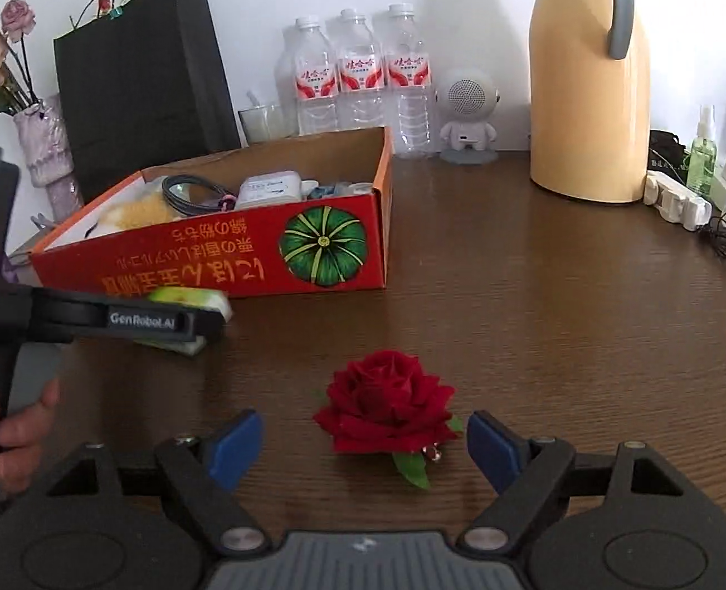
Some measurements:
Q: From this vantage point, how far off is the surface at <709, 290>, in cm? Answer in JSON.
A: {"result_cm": 23.6}
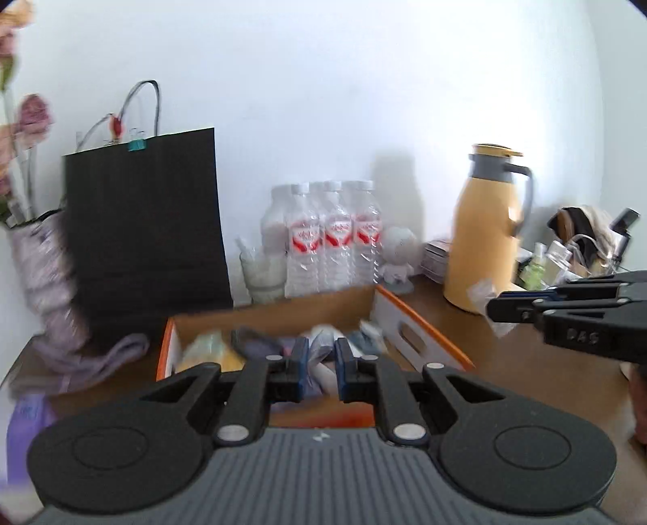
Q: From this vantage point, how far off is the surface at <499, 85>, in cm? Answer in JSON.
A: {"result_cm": 59.2}
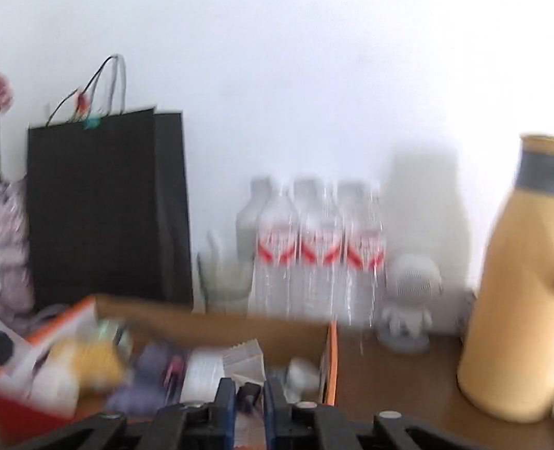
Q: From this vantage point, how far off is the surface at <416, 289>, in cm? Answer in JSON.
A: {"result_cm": 48.9}
